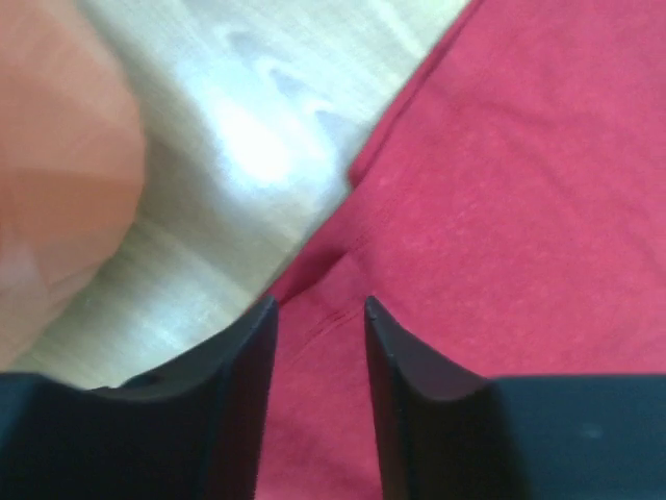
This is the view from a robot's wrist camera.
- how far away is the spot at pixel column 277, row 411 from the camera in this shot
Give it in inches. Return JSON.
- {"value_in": 8.1}
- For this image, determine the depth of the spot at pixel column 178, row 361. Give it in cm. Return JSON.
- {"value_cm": 8.8}
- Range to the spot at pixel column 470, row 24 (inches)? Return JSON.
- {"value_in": 7.9}
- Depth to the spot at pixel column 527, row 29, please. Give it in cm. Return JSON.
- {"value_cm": 20.6}
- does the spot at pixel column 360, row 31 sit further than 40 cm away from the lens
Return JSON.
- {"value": false}
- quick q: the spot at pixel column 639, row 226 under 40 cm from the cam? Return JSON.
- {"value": true}
